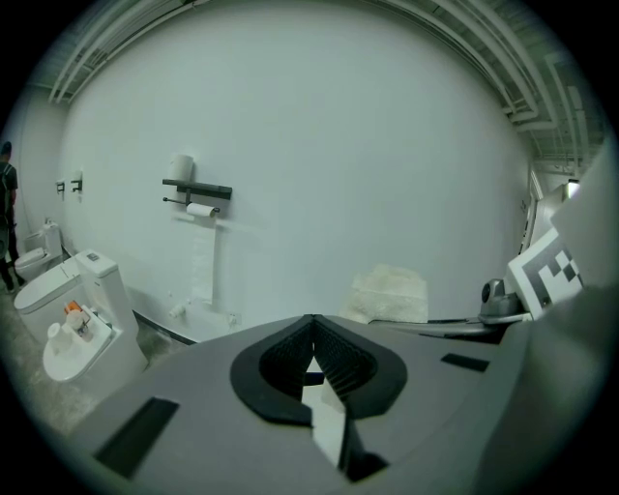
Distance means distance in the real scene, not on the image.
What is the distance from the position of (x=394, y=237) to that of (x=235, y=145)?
0.752 m

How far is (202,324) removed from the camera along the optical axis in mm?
688

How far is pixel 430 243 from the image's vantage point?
0.587 metres

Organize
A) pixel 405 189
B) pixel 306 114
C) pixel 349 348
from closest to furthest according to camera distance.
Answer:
pixel 349 348 < pixel 306 114 < pixel 405 189

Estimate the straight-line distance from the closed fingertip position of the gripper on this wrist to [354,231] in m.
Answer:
0.502

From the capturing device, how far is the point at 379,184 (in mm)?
521

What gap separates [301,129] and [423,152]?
0.527 metres

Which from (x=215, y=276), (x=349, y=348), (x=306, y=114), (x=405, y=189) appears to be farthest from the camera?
(x=215, y=276)

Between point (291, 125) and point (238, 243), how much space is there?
1.685 ft

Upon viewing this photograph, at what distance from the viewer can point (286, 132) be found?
0.465 meters

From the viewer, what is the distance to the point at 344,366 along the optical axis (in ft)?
0.213

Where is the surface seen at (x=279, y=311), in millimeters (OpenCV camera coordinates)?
(-154, 317, 662)

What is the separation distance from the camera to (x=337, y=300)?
0.652m

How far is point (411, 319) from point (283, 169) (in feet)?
1.849

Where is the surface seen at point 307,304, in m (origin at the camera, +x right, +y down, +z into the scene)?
(-0.018, 0.270, 0.654)

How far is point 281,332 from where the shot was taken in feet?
0.256

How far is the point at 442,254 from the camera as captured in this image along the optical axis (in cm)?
60.4

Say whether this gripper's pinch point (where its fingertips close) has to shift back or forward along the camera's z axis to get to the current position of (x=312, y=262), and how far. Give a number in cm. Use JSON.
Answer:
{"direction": "forward", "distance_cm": 49.0}

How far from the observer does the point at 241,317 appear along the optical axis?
2.200ft

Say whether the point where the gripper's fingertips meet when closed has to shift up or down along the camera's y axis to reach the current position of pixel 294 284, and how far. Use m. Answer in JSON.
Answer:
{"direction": "down", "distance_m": 0.115}

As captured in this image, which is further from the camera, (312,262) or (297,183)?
(312,262)

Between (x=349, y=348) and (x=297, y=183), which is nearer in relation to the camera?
(x=349, y=348)

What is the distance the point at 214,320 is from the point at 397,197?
1.095 m

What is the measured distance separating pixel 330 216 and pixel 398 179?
12.90 inches

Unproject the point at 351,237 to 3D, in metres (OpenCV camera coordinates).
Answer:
(0.164, -0.036, 0.576)

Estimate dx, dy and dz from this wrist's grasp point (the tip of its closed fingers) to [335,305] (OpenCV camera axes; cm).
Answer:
(10.7, 23.1, 55.1)

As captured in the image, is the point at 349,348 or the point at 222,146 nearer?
the point at 349,348
